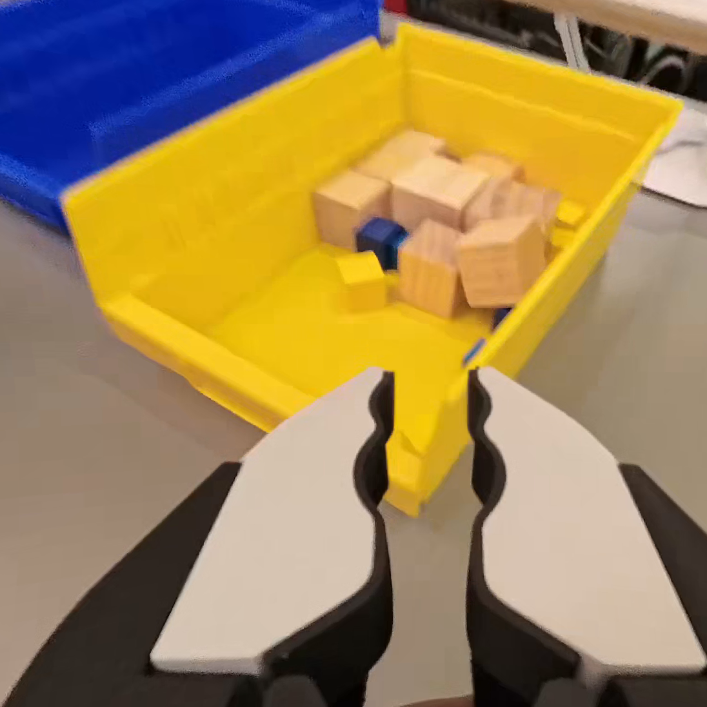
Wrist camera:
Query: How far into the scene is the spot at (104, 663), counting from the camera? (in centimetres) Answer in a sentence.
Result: The spot at (104, 663) has a depth from the camera of 6.3 cm.
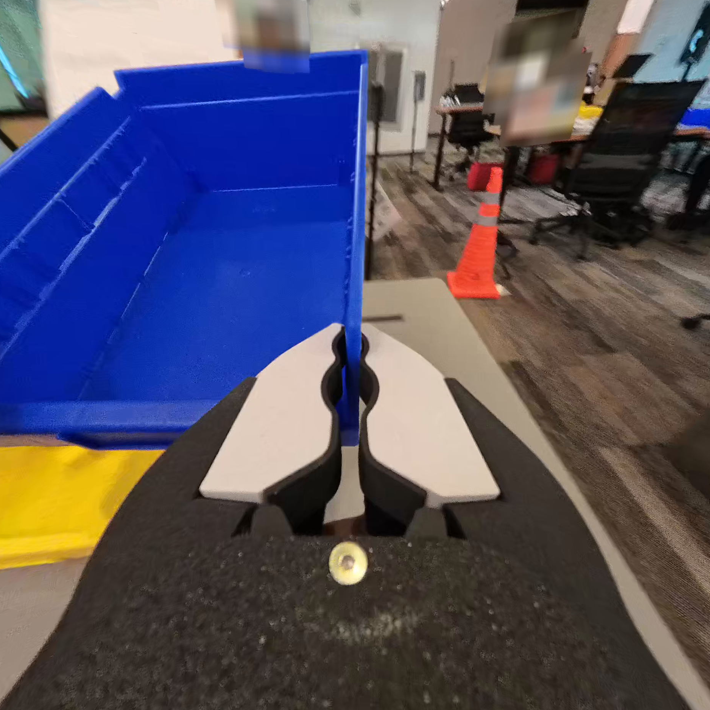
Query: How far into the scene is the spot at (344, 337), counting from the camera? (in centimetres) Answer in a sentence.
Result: The spot at (344, 337) has a depth from the camera of 11.8 cm.
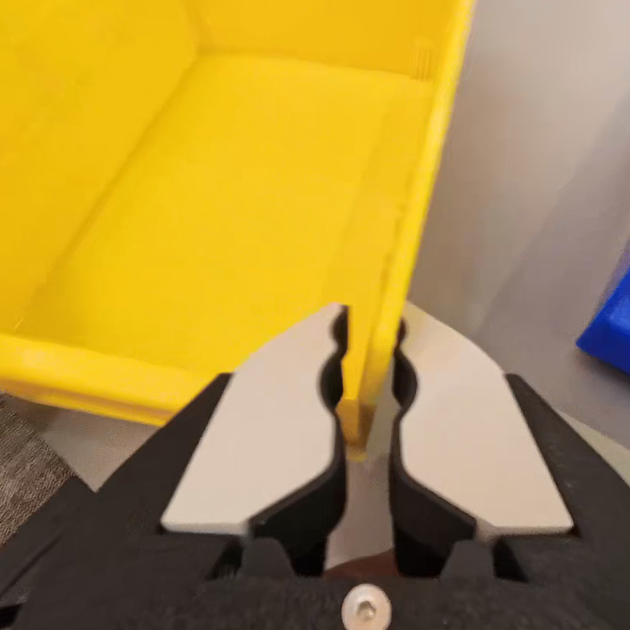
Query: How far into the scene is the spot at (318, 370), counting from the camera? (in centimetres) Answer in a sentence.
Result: The spot at (318, 370) has a depth from the camera of 9.5 cm.
